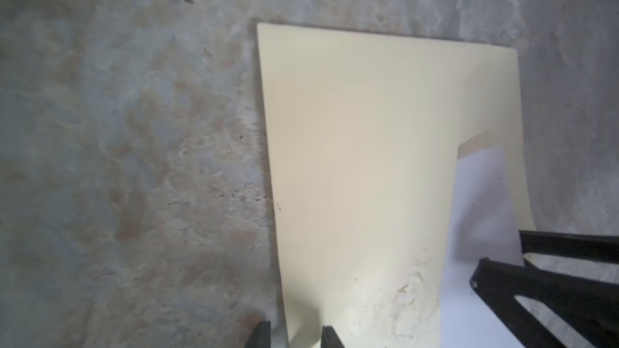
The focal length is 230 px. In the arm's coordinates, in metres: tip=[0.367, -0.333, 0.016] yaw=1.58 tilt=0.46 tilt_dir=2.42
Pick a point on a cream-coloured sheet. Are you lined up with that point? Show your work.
Cream-coloured sheet: pixel (375, 104)
Spot straight below the gripper: (289, 326)
Gap right in the image ≈ 0.036 m
Gap up in the image ≈ 0.087 m
Image right, in the arm's axes = (cos(yaw), sin(yaw)) = (cos(1.58), sin(1.58)) = (-0.009, 1.000)
Image up, in the arm's axes = (-sin(yaw), cos(yaw)) = (-1.000, -0.009)
Move = gap right × image right + gap up × image up = 0.036 × (-0.009, 1.000) + 0.087 × (-1.000, -0.009) = (-0.087, 0.035) m
Target = tip + move = (0.367, -0.333) + (-0.087, 0.035) = (0.280, -0.298) m
Length of the move = √((-0.087)² + 0.035²) = 0.094 m
Lined up (within 0.02 m)? 0.094 ≥ 0.02, so no
